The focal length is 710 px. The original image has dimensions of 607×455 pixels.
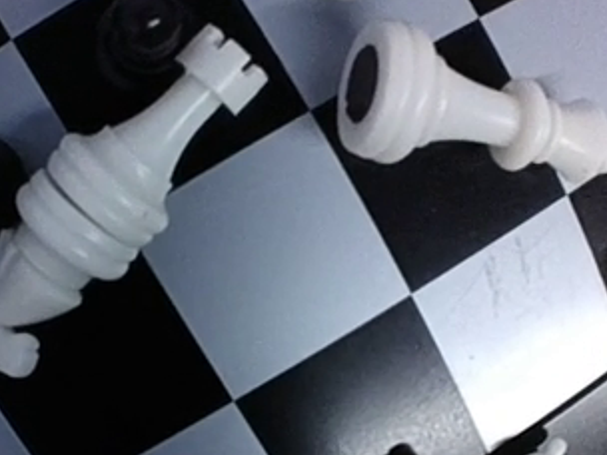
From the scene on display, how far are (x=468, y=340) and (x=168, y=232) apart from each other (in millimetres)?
50

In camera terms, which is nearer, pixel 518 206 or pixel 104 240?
pixel 104 240

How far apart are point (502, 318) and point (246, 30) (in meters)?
0.059

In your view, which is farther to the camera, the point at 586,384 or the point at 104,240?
the point at 586,384

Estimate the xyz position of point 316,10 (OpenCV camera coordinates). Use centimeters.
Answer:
(0.2, -3.2, 10.2)

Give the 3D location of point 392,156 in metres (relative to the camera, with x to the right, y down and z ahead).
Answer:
(0.012, -0.009, 0.092)

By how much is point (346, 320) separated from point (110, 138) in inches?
1.75

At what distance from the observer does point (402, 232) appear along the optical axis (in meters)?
0.107

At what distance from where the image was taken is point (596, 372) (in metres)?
0.115

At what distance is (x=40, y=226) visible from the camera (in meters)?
0.081

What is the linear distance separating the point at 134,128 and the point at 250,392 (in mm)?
43

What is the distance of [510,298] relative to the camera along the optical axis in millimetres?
111

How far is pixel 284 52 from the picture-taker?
10.1 cm

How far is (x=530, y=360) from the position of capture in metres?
0.112

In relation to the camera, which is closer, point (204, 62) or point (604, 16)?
point (204, 62)

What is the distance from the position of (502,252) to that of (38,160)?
0.072 m

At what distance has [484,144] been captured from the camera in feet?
0.355

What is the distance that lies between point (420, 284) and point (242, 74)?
43mm

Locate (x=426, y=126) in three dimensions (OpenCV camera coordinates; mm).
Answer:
(16, -13, 89)

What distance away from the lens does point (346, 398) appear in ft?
0.351

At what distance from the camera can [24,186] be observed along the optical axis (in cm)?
8.5
